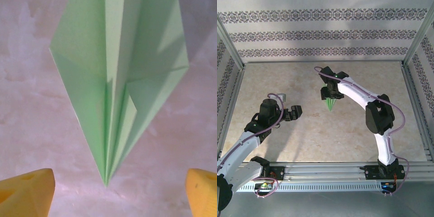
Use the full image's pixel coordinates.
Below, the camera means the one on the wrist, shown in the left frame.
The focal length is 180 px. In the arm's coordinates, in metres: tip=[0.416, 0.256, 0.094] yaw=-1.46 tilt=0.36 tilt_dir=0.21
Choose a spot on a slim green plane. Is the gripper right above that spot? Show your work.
Slim green plane: at (119, 86)
Spot straight below the gripper: (122, 140)
Offset right in the picture ≈ -0.002 m
Offset up in the picture ≈ 0.051 m
Picture right, in the arm's axes = (cos(yaw), sin(yaw)) = (cos(-1.46), sin(-1.46)) = (0.111, -0.994)
Picture up, in the arm's axes = (-sin(yaw), cos(yaw)) = (0.994, 0.111)
Move = offset right · picture right + offset up · picture up = -0.002 · (0.111, -0.994) + 0.051 · (0.994, 0.111) = (0.050, 0.008) m
Goal = tip + move = (0.416, 0.256) + (0.050, 0.008) = (0.466, 0.264) m
Length of the move = √(0.050² + 0.008²) = 0.051 m
Lined up (within 0.02 m)? 0.051 ≥ 0.02, so no
